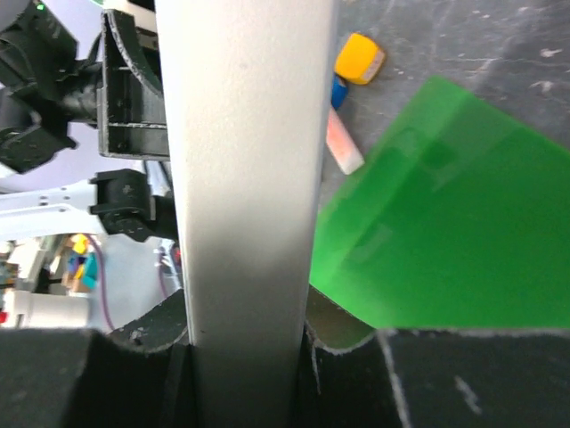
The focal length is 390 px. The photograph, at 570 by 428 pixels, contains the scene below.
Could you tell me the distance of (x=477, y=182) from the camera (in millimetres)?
308

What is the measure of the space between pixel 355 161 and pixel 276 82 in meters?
0.341

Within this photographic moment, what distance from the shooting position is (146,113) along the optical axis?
262mm

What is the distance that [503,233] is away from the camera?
0.942 ft

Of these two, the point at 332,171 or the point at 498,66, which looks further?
the point at 332,171

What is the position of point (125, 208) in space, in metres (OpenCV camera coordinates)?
(-0.207, -0.007, 0.480)

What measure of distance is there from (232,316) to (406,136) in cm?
32.9

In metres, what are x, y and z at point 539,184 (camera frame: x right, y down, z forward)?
(0.174, -0.020, 0.279)

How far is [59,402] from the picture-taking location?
0.095 ft

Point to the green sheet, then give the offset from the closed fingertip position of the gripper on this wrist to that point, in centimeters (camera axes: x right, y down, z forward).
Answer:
(482, 232), offset (16.0, -0.4, 14.9)

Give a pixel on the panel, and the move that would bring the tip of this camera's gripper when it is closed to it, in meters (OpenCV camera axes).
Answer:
(246, 178), offset (0.009, -0.022, -0.093)

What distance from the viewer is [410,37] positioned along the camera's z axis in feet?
1.246

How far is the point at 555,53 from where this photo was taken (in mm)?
289

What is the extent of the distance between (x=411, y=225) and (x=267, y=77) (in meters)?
0.310

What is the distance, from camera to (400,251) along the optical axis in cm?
34.1

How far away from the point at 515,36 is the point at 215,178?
0.343m

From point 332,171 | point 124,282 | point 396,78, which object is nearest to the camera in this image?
point 396,78

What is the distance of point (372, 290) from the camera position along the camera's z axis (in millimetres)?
352

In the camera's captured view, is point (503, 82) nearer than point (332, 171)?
Yes
